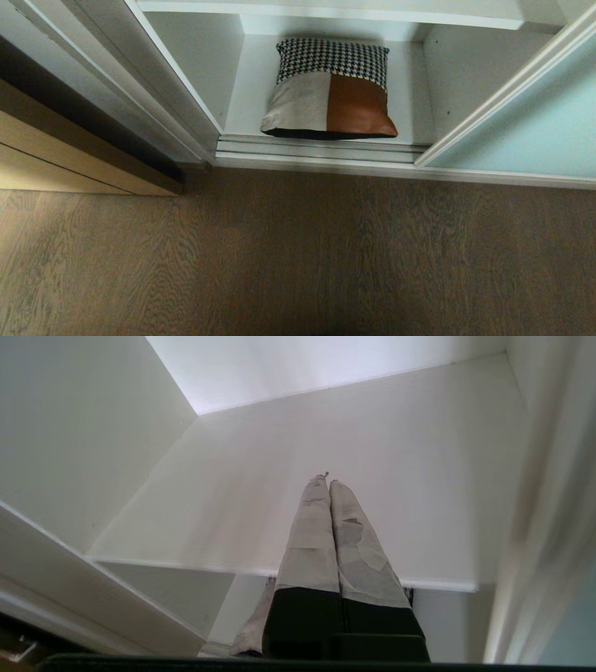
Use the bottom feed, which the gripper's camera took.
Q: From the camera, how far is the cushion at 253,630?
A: 0.763 m.
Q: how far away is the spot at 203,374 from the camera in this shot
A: 0.743 m.
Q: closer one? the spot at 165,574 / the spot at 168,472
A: The spot at 168,472.
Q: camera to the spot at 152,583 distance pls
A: 0.750 m.
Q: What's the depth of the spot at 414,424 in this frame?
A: 0.459 m.
